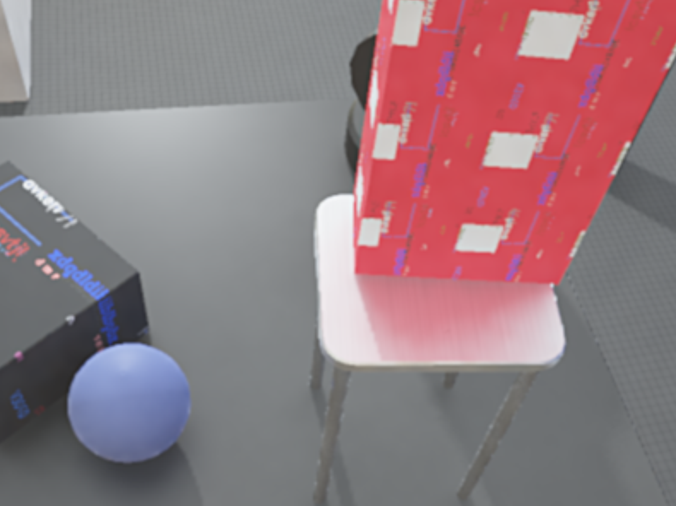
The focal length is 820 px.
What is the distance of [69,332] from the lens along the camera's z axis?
0.471 m

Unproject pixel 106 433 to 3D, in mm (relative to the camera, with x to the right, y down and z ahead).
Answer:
(-123, 96, 439)

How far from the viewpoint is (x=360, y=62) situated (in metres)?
0.572

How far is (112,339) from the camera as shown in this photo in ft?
1.673

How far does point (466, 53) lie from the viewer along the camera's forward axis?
27.5 centimetres

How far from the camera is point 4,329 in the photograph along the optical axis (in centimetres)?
45.8

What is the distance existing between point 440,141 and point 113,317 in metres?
0.270

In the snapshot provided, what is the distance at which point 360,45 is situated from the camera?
0.562 metres

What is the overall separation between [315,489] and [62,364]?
165mm

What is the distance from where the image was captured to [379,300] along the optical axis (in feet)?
1.188

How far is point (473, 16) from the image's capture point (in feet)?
0.866

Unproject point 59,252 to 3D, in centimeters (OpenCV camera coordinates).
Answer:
(-16.4, 0.0, 49.4)

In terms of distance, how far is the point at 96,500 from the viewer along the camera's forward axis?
1.531ft

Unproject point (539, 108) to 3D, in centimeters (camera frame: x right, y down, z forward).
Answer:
(7.2, -5.2, 29.3)
